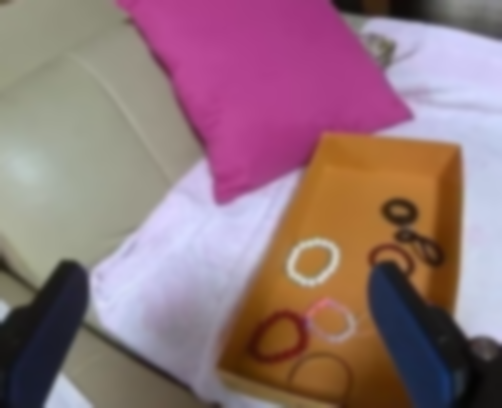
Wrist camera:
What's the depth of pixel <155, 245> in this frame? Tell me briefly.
Around 541 mm.
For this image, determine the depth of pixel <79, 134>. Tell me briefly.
It's 525 mm away.
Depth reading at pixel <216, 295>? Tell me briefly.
Roughly 476 mm.
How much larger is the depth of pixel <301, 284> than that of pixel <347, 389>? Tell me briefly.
Looks like 97 mm.
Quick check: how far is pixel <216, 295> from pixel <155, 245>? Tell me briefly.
Best guess: 121 mm.
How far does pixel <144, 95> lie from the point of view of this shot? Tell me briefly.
The camera is 583 mm from pixel <144, 95>.
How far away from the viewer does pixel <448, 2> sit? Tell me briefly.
1044 mm, roughly.
